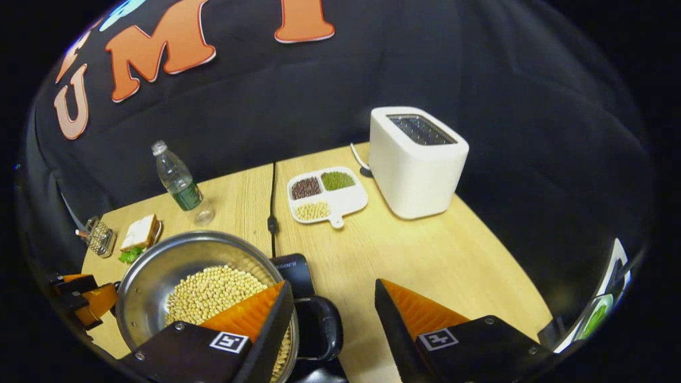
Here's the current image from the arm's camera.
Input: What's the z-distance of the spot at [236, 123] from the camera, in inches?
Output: About 20.0 inches
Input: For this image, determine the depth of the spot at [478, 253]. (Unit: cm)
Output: About 29.0 centimetres
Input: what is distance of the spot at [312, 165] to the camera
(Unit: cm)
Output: About 54.4 centimetres
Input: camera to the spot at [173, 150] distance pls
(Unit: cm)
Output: About 48.8 centimetres
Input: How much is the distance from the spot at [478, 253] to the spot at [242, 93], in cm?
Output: About 63.0 centimetres
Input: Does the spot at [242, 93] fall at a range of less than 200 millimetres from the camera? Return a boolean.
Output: False
